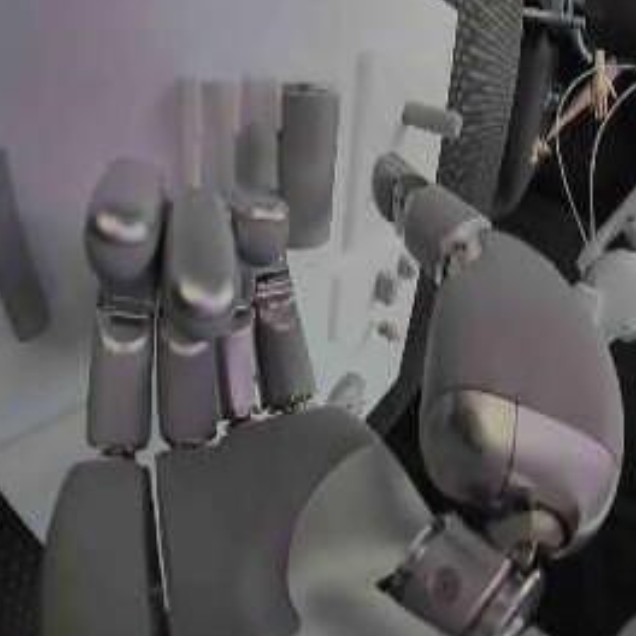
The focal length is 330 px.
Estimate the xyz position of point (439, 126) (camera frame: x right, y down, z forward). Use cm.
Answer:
(8.5, -10.2, 19.3)

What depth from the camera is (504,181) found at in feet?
3.809

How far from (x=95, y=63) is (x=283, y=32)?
0.280 feet

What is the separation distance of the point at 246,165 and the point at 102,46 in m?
0.075

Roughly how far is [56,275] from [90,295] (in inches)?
0.62

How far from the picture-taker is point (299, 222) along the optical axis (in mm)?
145

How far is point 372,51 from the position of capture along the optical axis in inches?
6.68

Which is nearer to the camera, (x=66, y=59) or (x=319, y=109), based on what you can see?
(x=66, y=59)

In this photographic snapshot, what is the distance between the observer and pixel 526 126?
1.053m

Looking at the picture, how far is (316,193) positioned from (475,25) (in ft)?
1.055

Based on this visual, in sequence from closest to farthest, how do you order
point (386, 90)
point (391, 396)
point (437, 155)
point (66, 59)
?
point (66, 59) → point (386, 90) → point (437, 155) → point (391, 396)

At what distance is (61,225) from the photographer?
0.300ft

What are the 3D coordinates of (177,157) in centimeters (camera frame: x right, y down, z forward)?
(-5.7, -4.9, 11.4)

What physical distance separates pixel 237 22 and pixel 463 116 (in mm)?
323

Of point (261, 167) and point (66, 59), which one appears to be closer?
point (66, 59)

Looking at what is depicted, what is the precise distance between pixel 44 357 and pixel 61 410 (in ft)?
0.080

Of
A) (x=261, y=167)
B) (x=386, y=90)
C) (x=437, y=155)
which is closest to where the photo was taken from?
(x=261, y=167)

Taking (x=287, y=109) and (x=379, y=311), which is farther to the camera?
(x=379, y=311)

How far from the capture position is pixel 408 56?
20.0 cm

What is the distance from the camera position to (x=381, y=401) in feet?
1.483

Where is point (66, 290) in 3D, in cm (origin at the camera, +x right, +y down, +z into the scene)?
(-9.5, -0.3, 10.2)

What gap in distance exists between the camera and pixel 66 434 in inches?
4.82

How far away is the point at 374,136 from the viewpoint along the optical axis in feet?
0.655
